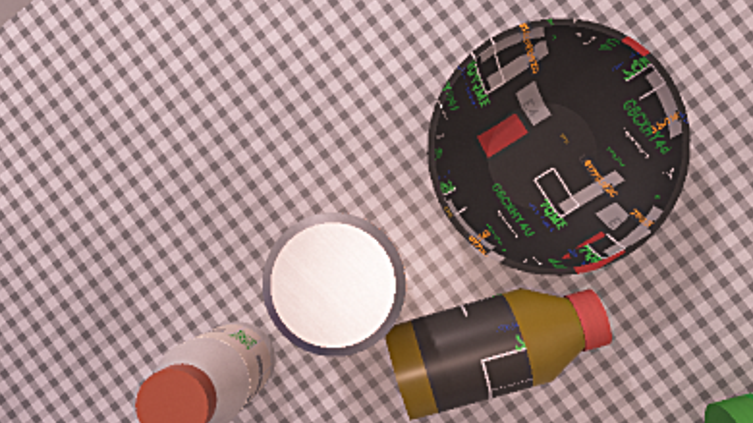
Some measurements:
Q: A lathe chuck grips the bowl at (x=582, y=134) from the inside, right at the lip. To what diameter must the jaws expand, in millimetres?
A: 122 millimetres
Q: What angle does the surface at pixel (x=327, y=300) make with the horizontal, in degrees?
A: 0 deg
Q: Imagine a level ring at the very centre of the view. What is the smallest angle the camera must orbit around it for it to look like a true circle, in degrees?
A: 4 deg
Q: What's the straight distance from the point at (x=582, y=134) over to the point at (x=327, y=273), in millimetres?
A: 196 millimetres
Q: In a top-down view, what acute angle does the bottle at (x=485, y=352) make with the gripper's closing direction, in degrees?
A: 17 deg
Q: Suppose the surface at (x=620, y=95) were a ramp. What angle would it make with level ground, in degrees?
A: 40 deg
